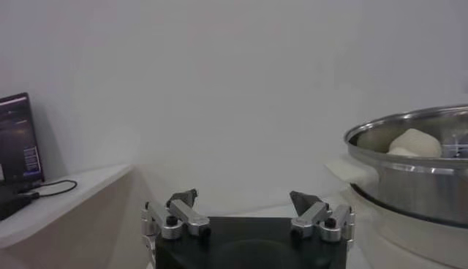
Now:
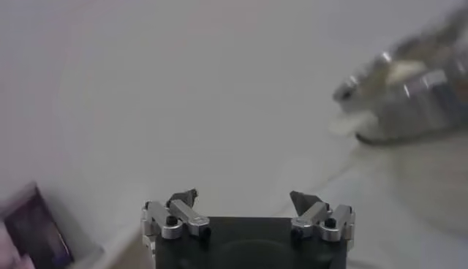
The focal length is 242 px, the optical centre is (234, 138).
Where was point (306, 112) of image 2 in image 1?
[311, 132]
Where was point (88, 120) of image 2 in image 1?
[102, 54]
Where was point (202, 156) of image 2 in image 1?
[200, 133]
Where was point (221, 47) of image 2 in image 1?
[258, 37]
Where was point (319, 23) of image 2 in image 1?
[358, 55]
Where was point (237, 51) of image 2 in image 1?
[272, 48]
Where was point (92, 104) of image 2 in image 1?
[112, 40]
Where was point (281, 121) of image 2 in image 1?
[284, 131]
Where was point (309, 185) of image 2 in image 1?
[286, 197]
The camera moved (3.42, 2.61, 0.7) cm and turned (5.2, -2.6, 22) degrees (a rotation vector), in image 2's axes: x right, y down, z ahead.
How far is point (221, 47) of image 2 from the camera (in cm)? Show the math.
Match in image 1: (258, 37)
Lens distortion: small
Without the rotation = (258, 37) rotated by (-5.2, 2.6, -22) degrees = (234, 58)
Parallax in x = 234 - 221 = 13 px
Pixels from centre = 234 - 234 = 0 px
Depth = (focal length × move right - pixels from centre × move ahead) / parallax = (242 × 3.42 - 0 × 0.7) / 13 = (827.64 - 0) / 13 = 827.64 / 13 = 63.7 cm
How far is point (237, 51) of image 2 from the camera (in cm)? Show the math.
Match in image 1: (272, 48)
Lens distortion: small
Without the rotation = (272, 48) rotated by (-5.2, 2.6, -22) degrees = (250, 62)
Parallax in x = 250 - 237 = 13 px
Pixels from centre = 250 - 234 = 16 px
Depth = (focal length × move right - pixels from centre × move ahead) / parallax = (242 × 3.42 - 16 × 0.7) / 13 = (827.64 - 11.2) / 13 = 816.44 / 13 = 62.8 cm
